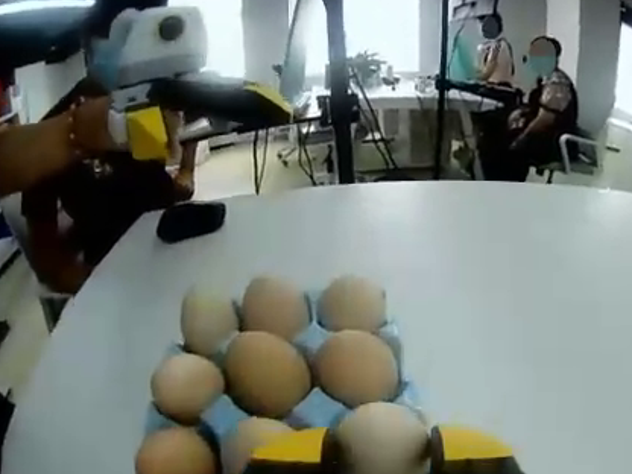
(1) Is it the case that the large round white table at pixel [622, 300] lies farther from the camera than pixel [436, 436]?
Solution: yes
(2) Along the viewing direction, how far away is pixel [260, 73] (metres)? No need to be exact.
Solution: Its depth is about 3.79 meters.
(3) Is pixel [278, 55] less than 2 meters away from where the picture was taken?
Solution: no
